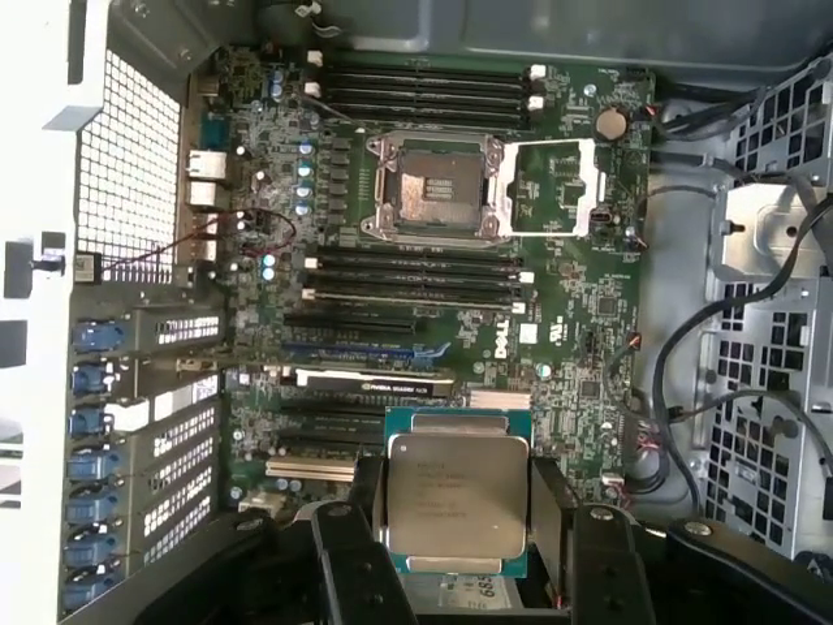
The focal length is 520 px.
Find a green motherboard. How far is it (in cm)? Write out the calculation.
Location: (452, 266)
Edges: (228, 275), (637, 296)
Apparent size = √((637 - 228)² + (296 - 275)²) = 410 px
Physical size ≈ 28.4 cm
Distance = focal length · physical size / apparent size = 520 · 28.4 / 410 = 36.0 cm
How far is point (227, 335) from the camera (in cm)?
35.9
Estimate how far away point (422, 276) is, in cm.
35.4
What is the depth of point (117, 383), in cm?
24.9
